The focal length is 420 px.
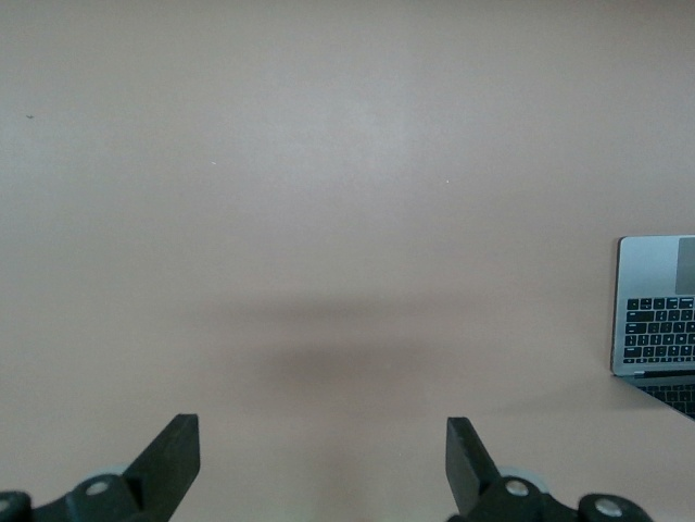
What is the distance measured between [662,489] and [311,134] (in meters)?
0.772

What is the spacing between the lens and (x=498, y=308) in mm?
620

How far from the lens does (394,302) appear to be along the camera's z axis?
61.8 centimetres

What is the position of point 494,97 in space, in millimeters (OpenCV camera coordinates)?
(198, -232, 578)

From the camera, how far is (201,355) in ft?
2.058

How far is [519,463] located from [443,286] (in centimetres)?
31.1

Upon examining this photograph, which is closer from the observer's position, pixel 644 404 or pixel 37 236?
pixel 37 236

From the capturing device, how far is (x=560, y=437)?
2.131 feet

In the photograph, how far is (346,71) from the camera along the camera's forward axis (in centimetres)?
57.1

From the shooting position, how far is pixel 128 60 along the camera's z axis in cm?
56.7

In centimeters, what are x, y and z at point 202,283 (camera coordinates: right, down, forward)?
(-21.6, 2.5, 61.2)

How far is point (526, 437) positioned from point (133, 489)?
66.4 centimetres

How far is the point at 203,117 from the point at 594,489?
0.818 meters

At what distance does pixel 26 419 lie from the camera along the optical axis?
63.9 centimetres

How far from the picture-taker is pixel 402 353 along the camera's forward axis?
629 millimetres

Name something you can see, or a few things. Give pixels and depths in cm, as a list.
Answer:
- laptop [658, 326]: 62.0 cm

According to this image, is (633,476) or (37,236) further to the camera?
(633,476)
